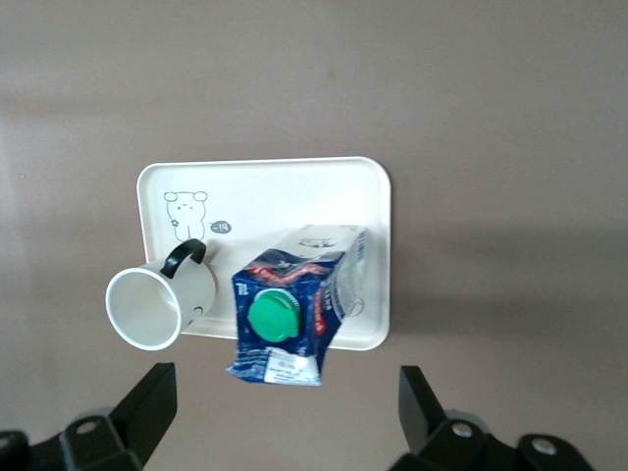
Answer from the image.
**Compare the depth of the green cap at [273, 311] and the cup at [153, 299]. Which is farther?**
The cup

